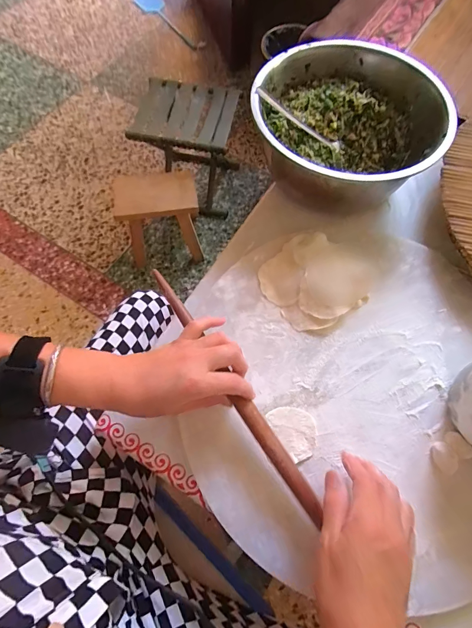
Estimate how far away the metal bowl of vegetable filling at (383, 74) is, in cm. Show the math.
Endpoints: (252, 118), (458, 118)
True span ≈ 29.8 cm
Apparent span = 458 - 252 = 206 px
Focal length ≈ 340 px
Distance from the camera = focal length * true span / apparent span = 340 * 29.8 / 206 = 49.2 cm
